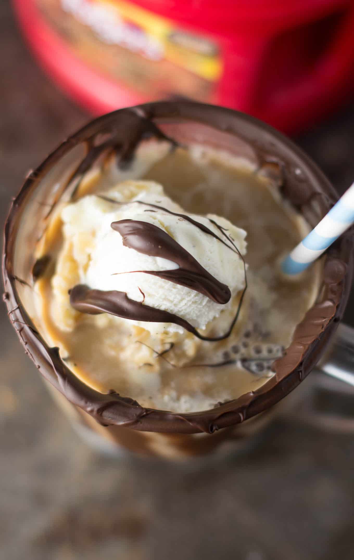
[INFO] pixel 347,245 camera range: 214 mm
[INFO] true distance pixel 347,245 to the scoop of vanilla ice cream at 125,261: 62 mm
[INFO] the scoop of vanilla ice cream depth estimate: 194 mm
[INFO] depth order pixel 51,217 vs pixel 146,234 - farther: Pixel 51,217
